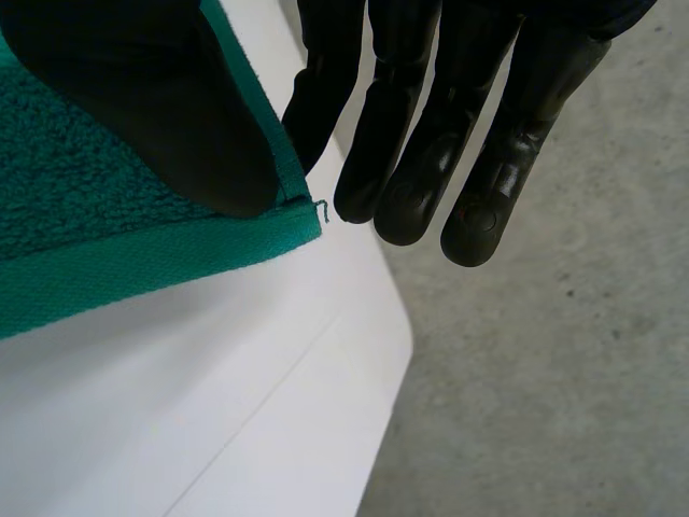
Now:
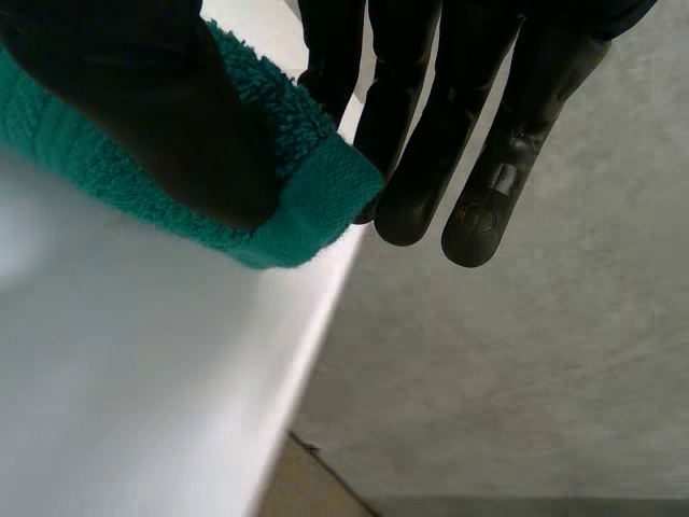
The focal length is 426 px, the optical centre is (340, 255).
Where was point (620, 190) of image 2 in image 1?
[624, 453]
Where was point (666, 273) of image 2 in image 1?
out of view
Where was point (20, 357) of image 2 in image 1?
out of view
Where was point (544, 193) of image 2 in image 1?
[545, 427]
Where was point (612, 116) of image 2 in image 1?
[633, 382]
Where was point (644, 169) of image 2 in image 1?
[653, 443]
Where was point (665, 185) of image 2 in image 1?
[673, 467]
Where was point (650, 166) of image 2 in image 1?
[661, 443]
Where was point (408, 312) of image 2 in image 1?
[370, 489]
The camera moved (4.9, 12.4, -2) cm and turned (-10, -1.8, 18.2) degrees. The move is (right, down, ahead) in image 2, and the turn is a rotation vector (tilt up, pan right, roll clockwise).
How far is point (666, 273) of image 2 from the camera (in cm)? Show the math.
In image 1: out of view, so can't triangulate
Depth ≈ 63.7 cm
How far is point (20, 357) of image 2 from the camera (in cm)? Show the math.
In image 1: out of view, so can't triangulate
Depth ≈ 14.2 cm
